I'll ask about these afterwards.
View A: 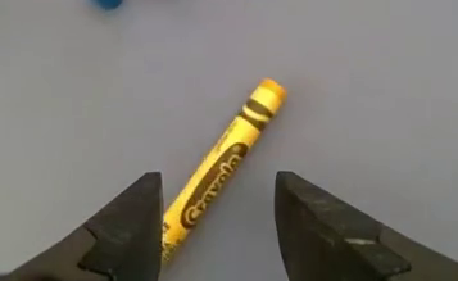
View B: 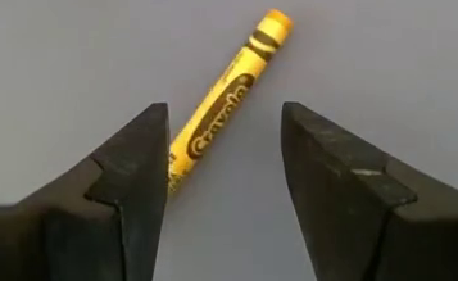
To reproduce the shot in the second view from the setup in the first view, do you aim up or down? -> down
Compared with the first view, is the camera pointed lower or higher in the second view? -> lower
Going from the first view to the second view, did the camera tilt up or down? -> down
